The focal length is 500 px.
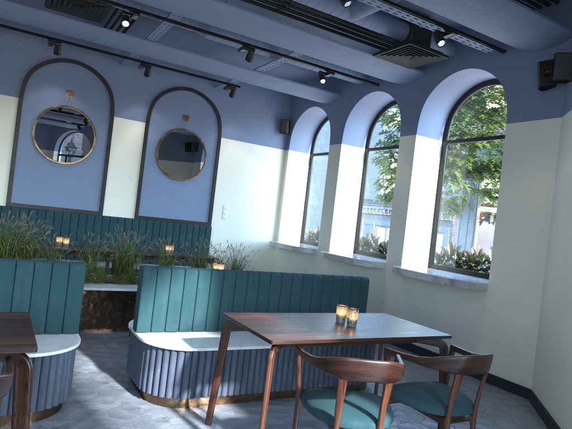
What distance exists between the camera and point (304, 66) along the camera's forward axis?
6.84 meters

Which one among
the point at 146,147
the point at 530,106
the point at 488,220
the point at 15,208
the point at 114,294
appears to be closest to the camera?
the point at 530,106

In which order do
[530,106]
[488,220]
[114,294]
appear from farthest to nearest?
[488,220] > [114,294] > [530,106]

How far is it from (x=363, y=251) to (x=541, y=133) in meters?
3.42

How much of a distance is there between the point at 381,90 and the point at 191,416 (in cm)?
516

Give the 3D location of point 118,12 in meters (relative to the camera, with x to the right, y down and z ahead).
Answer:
(-2.23, -2.69, 6.60)

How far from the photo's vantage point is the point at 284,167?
9161 mm

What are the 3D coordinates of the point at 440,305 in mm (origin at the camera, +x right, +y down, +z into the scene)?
(1774, 1049, 5689)

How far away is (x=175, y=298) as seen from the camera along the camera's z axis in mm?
3841

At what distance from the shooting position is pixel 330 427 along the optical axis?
2553mm

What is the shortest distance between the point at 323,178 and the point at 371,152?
132cm

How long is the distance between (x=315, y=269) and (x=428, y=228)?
211cm

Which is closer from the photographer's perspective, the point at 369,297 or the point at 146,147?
the point at 369,297

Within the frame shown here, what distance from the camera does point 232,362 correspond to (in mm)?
3670

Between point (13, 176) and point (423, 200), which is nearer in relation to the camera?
point (423, 200)

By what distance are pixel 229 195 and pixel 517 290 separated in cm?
510

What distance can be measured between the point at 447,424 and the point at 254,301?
6.14 feet

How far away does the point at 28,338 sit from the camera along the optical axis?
225 centimetres

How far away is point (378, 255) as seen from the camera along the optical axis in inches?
291

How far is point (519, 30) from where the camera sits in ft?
14.9

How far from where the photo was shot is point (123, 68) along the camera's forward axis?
7.65 m

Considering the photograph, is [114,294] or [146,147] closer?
[114,294]

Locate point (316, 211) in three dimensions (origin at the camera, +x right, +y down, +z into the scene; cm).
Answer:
(55, -6, 898)
